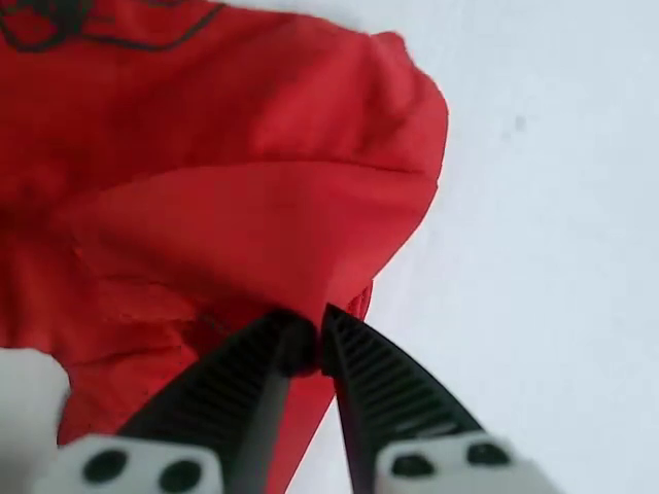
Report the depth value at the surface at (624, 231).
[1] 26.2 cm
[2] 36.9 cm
1
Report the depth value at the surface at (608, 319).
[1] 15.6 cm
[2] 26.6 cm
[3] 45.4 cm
2
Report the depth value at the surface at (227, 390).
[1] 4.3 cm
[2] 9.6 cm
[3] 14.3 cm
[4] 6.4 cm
2
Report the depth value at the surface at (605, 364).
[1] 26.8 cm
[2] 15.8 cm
1
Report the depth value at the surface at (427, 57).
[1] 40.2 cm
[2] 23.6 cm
2
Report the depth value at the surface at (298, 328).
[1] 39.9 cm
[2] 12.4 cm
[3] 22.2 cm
2
